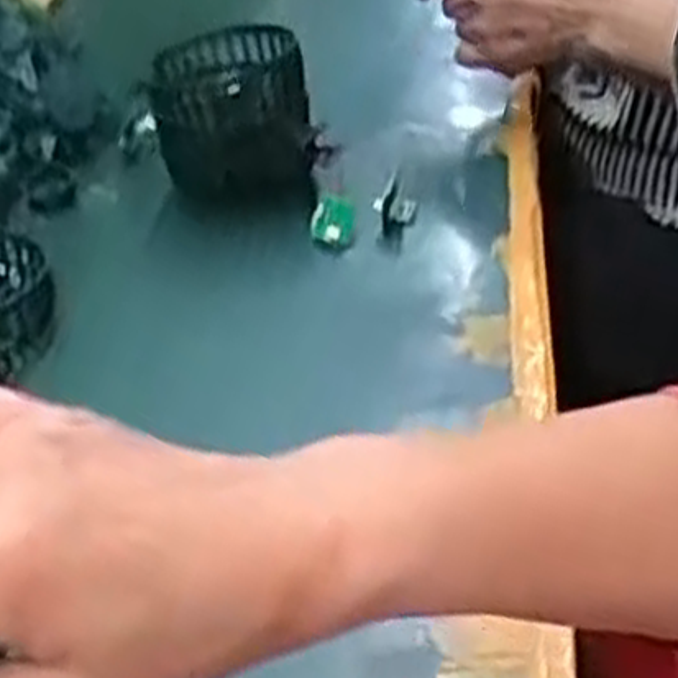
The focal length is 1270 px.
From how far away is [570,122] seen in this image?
96.8 cm

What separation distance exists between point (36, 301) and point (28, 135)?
199 mm

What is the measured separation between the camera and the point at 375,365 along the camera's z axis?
0.738 m

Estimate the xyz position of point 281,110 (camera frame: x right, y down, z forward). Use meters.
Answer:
(-0.031, -0.127, 0.743)

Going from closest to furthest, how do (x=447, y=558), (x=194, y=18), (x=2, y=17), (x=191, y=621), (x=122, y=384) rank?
(x=191, y=621) → (x=447, y=558) → (x=122, y=384) → (x=2, y=17) → (x=194, y=18)

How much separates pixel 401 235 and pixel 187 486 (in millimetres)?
455

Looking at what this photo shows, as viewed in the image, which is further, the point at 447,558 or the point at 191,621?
the point at 447,558

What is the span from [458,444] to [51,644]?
11.0 centimetres

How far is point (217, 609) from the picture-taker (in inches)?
11.07

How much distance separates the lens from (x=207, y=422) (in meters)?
0.747

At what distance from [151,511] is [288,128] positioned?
49.0 cm

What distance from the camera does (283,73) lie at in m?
0.734

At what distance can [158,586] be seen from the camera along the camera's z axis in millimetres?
277

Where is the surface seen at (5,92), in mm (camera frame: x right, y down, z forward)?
(-206, -152, 854)

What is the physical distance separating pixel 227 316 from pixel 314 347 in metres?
0.052

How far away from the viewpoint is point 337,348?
0.738 m

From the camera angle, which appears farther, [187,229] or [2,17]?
[2,17]

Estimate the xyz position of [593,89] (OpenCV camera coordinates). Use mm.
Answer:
(187, -182, 938)

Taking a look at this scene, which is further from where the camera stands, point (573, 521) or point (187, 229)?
point (187, 229)

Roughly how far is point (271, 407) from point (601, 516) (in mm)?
440

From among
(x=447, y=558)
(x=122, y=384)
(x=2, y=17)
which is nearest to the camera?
(x=447, y=558)

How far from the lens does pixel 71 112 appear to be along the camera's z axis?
844 millimetres

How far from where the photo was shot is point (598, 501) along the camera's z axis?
321 millimetres
